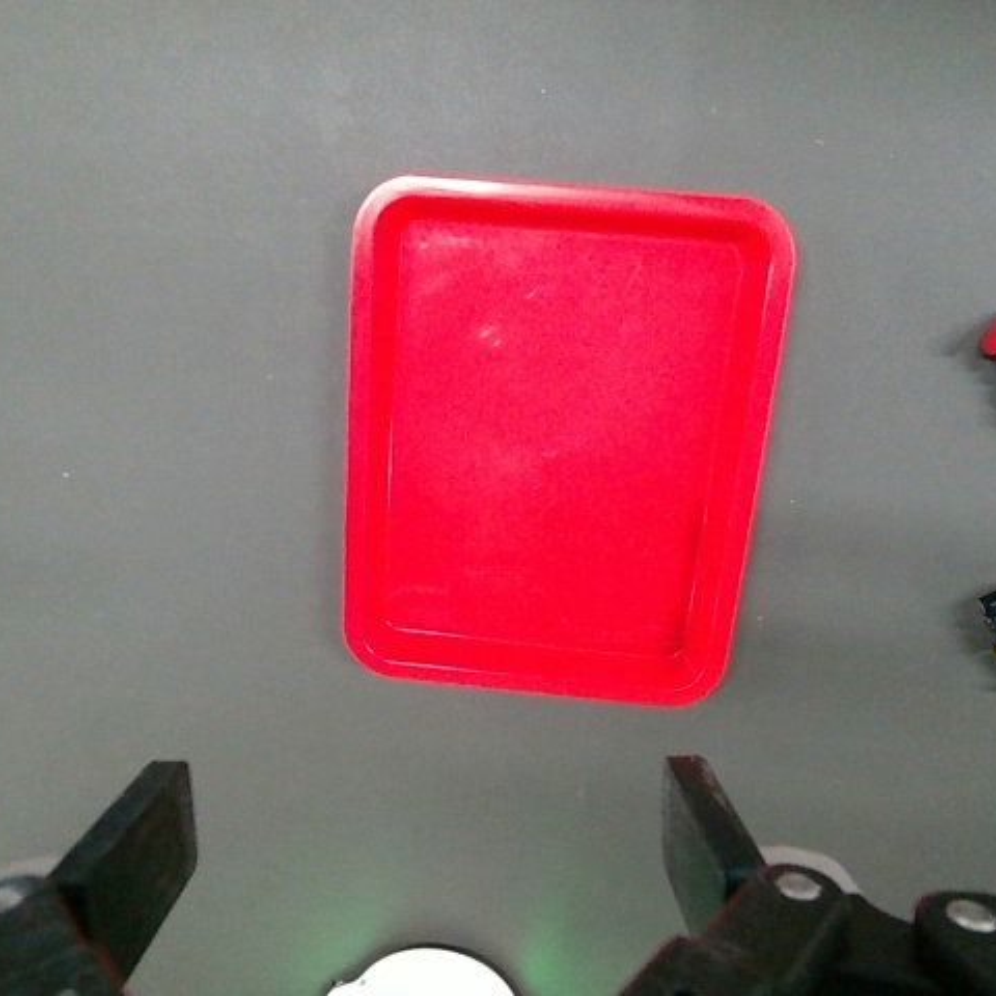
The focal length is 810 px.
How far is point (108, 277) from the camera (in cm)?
53.0
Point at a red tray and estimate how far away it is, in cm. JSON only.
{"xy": [565, 347], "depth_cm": 51.7}
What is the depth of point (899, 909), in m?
0.606
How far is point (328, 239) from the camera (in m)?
0.512
